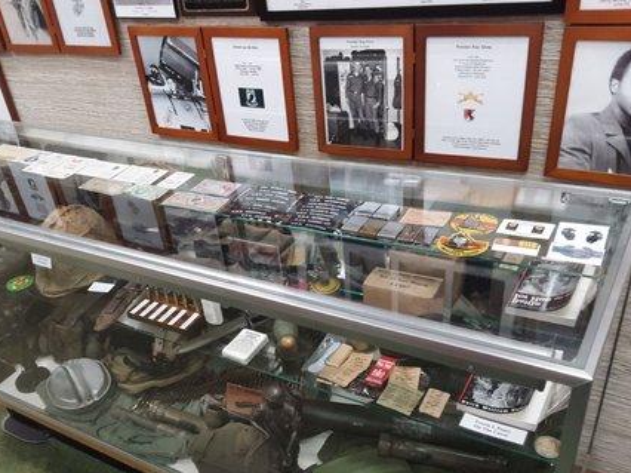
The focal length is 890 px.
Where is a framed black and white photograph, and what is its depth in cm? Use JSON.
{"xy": [363, 89], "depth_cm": 189.4}
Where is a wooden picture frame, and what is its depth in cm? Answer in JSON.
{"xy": [476, 97], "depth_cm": 177.5}
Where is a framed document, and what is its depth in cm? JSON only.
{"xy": [477, 94], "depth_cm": 176.9}
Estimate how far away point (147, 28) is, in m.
2.121
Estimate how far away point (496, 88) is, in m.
1.745
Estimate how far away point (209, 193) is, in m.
1.988
